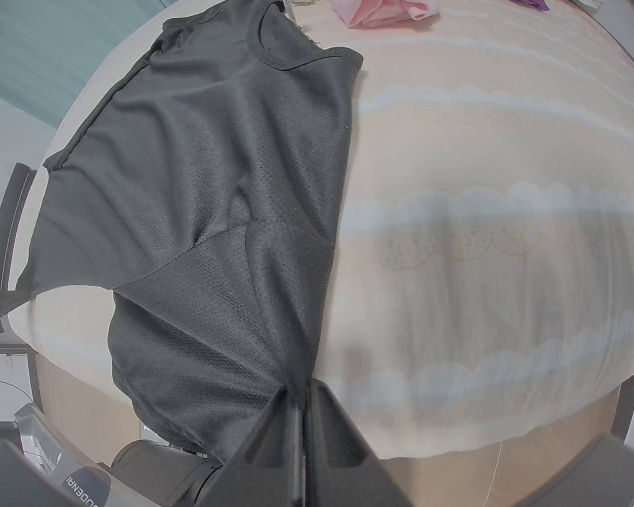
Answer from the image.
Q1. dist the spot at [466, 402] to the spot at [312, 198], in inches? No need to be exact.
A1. Roughly 5 in in a straight line.

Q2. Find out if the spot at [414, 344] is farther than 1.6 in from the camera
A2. Yes

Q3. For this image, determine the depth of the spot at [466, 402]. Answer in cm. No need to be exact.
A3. Around 7 cm.

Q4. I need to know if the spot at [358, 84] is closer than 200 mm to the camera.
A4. Yes

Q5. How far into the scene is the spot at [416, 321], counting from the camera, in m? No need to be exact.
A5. Looks like 0.09 m.

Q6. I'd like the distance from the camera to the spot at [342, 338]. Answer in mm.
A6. Roughly 89 mm.

